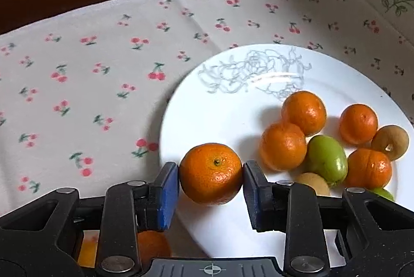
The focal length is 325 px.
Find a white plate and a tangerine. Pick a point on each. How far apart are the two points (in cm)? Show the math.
White plate: at (224, 103), depth: about 23.6 cm
Tangerine: at (210, 174), depth: about 14.0 cm
Gap across the image: about 2.9 cm
Depth gap = 23.6 - 14.0 = 9.6 cm
Straight-line distance = sqrt(gap across the image^2 + depth gap^2) = sqrt(2.9^2 + 9.6^2) = 10.0 cm
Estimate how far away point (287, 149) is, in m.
0.193
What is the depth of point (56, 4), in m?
0.309
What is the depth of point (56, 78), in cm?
23.3
